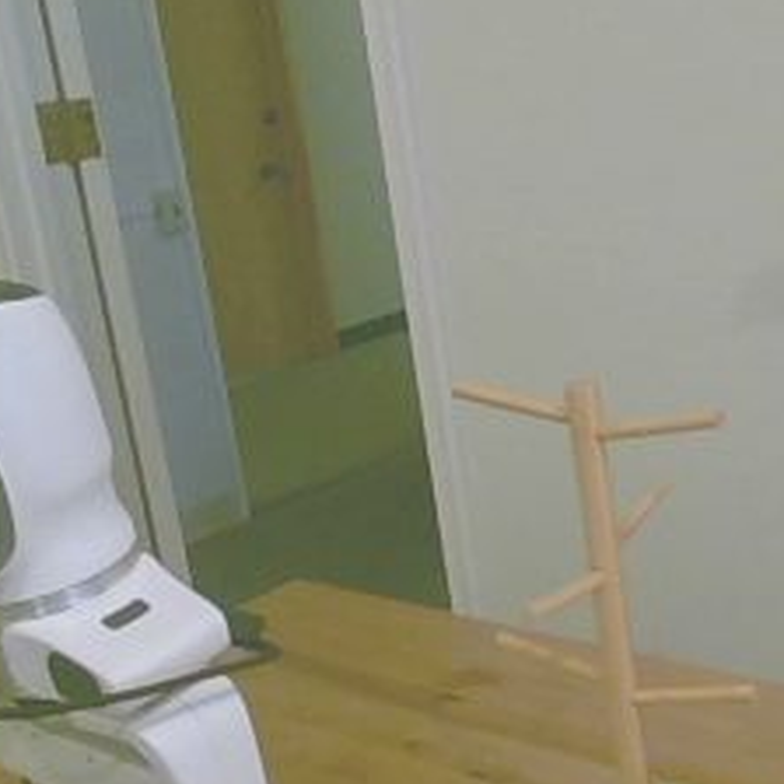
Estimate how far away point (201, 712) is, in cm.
58.2
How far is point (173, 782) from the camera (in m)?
0.57
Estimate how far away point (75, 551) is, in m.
0.58
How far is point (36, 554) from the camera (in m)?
0.57
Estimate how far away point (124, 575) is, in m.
0.60
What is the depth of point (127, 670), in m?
0.56
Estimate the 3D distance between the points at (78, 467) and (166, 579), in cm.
7.1
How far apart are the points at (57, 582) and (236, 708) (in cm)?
9.3
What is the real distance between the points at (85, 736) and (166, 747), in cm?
7.8
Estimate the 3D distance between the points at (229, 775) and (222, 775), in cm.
0.4
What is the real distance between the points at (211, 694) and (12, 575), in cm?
9.7
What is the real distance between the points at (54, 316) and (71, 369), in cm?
2.3
